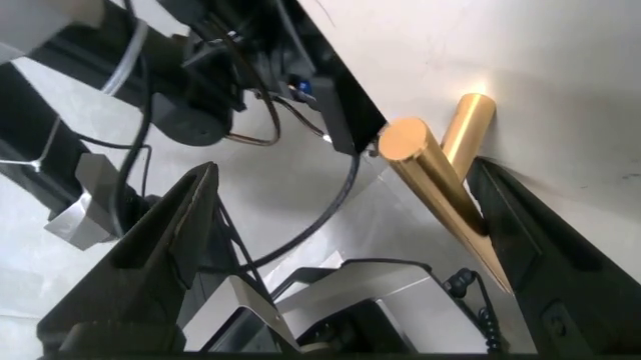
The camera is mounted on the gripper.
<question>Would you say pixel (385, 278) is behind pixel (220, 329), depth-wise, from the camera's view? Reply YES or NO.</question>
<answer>YES</answer>
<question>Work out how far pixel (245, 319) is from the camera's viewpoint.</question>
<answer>388 mm</answer>
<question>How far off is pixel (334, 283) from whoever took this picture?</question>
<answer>601 mm</answer>
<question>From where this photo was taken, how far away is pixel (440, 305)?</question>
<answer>490 mm</answer>
